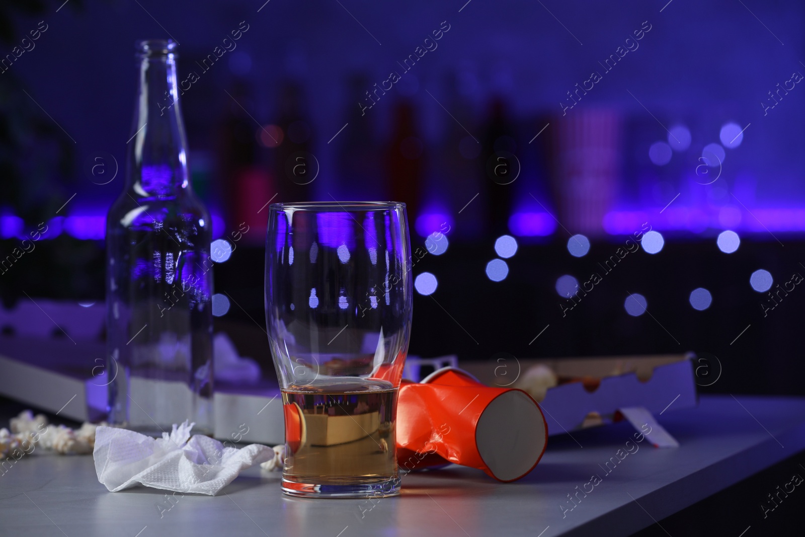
Query: How long is the bottle neck physically? Report lengths in meters. No need to be exact.
Result: approx. 0.09 m
Query: What would the drinking glass measure tip to tip? Report lengths in meters. No need to be exact.
Result: approx. 0.15 m
Query: what depth is the drinking glass at
Report lengths in meters. No need to be exact.
Result: approx. 0.70 m
Query: 0.09 m wide hole, the drinking glass pass or not
True or false?
Result: true
